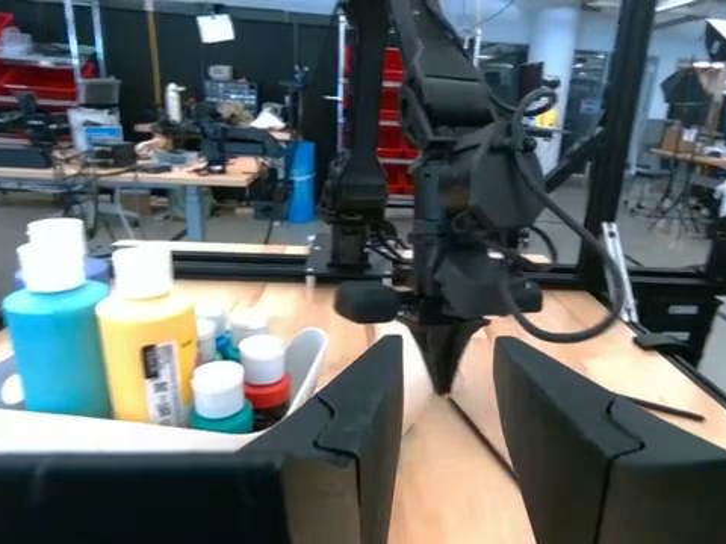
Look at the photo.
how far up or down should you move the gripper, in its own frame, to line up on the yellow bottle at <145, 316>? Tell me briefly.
It's 5.0cm down.

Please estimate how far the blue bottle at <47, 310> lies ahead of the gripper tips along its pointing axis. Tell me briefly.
13.2cm.

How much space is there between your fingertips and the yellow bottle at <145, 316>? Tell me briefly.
Approximately 20.2cm.

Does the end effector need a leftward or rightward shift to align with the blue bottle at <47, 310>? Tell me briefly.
Left.

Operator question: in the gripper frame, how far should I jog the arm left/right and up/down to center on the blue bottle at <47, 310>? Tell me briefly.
Move the gripper 19.6cm left and 4.7cm down.

